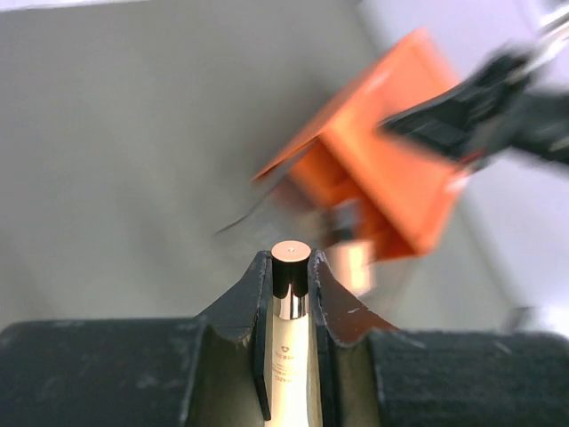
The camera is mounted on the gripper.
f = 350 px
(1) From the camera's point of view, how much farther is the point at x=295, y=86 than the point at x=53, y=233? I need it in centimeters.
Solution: 19.8
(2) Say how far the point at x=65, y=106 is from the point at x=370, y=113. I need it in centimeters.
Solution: 30.2
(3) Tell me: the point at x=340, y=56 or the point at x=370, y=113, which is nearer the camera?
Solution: point at x=370, y=113
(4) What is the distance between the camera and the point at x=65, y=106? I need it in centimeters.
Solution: 33.6
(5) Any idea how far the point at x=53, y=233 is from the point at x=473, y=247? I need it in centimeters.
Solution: 66.1
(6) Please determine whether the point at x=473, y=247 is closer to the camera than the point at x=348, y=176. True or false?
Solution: false
